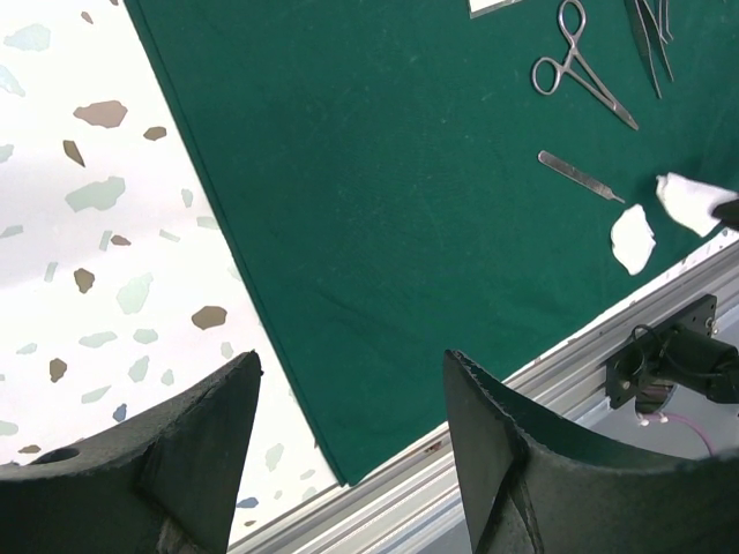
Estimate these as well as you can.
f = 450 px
Looking through the camera, the surface at (487, 137) is about 12 inches away.
The surface at (171, 121) is at a depth of 9 inches.
The surface at (76, 261) appears at a camera distance of 8 inches.
From the lens, the surface at (323, 418) is about 12 inches away.
